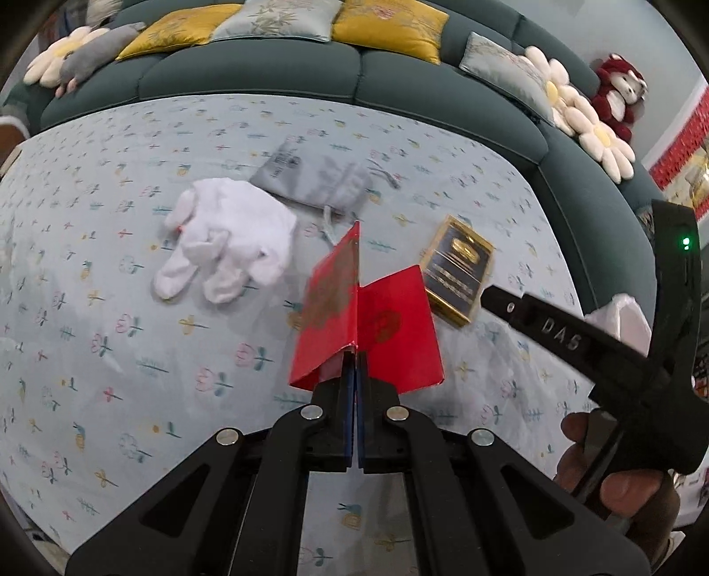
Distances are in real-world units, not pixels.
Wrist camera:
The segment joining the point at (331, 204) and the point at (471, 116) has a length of 73 centimetres.
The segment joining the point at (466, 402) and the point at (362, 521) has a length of 11 centimetres.
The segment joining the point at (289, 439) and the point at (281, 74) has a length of 80 centimetres.
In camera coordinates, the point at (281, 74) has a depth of 55 centimetres.
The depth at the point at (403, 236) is 23 centimetres.
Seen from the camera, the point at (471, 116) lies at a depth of 65 centimetres.
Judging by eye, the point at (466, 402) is 17 centimetres from the camera.
